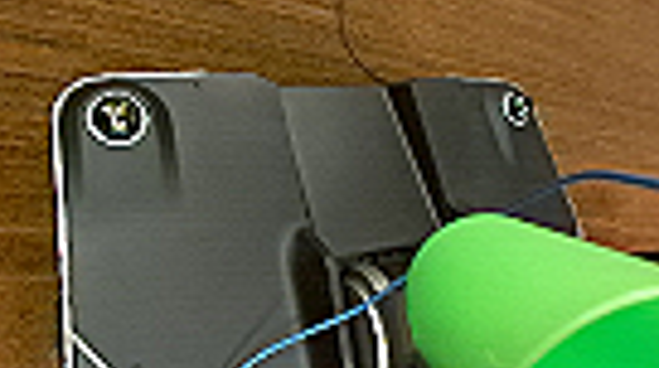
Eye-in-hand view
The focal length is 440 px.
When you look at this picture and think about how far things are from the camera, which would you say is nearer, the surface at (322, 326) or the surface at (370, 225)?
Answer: The surface at (322, 326).
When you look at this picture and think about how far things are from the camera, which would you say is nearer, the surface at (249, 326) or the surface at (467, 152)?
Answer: The surface at (249, 326).
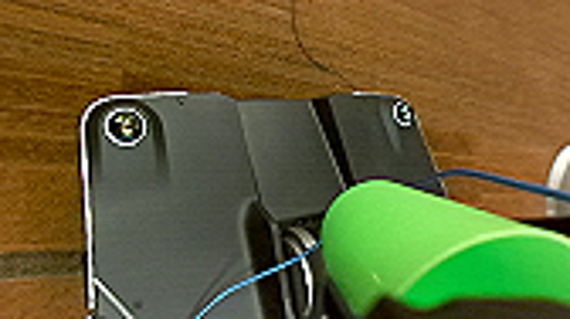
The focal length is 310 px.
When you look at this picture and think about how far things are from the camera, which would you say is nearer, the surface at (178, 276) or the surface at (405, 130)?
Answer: The surface at (178, 276).
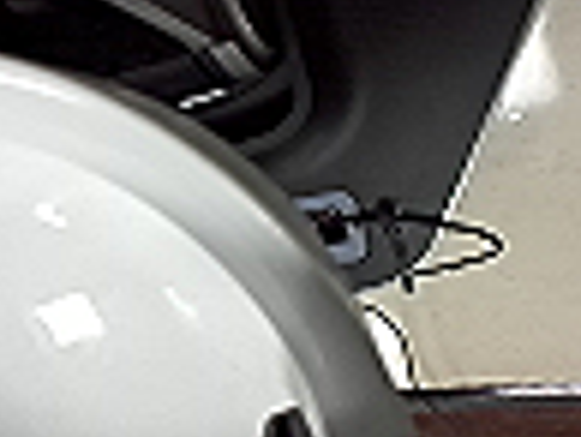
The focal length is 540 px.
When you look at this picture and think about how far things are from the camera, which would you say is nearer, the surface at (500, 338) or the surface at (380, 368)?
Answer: The surface at (380, 368).
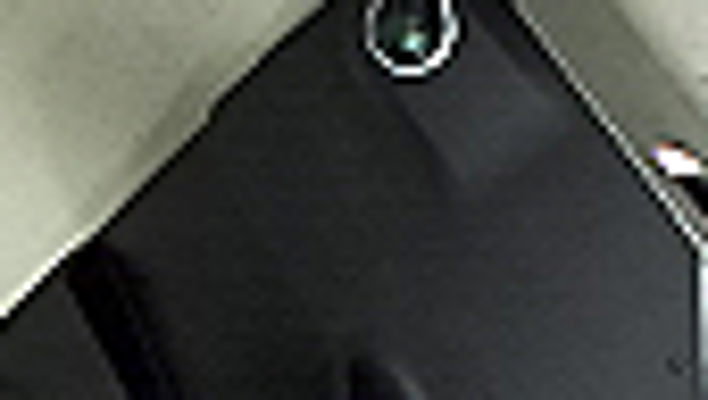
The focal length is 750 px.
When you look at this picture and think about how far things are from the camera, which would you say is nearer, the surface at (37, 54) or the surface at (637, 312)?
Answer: The surface at (637, 312).
